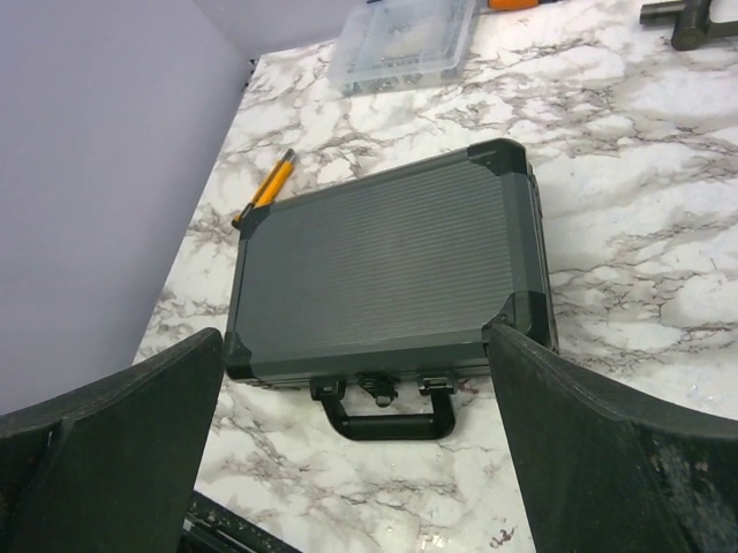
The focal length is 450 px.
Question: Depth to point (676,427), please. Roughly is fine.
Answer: 65 mm

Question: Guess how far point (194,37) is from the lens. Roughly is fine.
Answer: 776 mm

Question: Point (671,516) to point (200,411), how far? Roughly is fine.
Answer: 113 mm

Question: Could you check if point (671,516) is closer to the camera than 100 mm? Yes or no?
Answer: Yes

